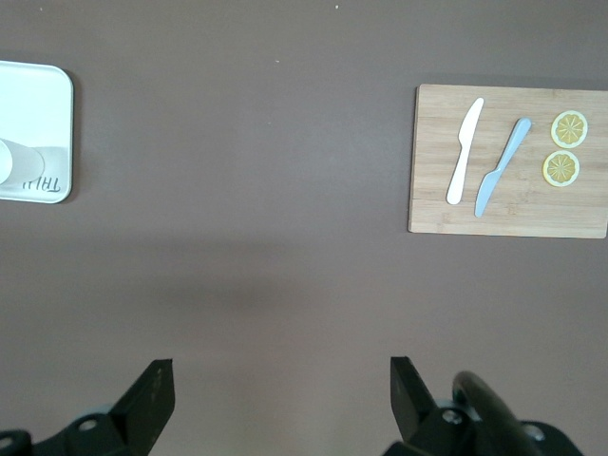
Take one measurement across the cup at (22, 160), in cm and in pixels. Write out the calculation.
True span ≈ 6.0 cm
Opposite edges: (22, 145), (22, 182)
Apparent span = 182 - 145 = 37 px
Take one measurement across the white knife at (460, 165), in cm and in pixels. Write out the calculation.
True span ≈ 16.8 cm
Opposite edges: (451, 204), (475, 101)
Apparent span = sqrt((475 - 451)^2 + (204 - 101)^2) = 106 px
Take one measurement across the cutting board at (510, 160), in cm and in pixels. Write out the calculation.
True span ≈ 23.8 cm
Opposite edges: (508, 234), (513, 87)
Apparent span = sqrt((513 - 508)^2 + (234 - 87)^2) = 147 px
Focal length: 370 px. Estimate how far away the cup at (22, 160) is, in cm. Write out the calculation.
Distance from the camera = focal length * true span / apparent span = 370 * 6.0 / 37 = 60.0 cm
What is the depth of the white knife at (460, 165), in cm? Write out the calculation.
Distance from the camera = focal length * true span / apparent span = 370 * 16.8 / 106 = 58.6 cm
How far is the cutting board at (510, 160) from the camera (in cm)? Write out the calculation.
Distance from the camera = focal length * true span / apparent span = 370 * 23.8 / 147 = 59.9 cm
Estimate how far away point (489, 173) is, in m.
0.597
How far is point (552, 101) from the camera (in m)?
0.590
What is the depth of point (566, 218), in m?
0.610
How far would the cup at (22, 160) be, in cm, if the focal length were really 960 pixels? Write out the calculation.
Distance from the camera = focal length * true span / apparent span = 960 * 6.0 / 37 = 155.7 cm
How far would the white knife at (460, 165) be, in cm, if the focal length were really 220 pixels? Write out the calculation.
Distance from the camera = focal length * true span / apparent span = 220 * 16.8 / 106 = 34.9 cm
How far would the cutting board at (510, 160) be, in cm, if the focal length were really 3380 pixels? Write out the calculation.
Distance from the camera = focal length * true span / apparent span = 3380 * 23.8 / 147 = 547.2 cm
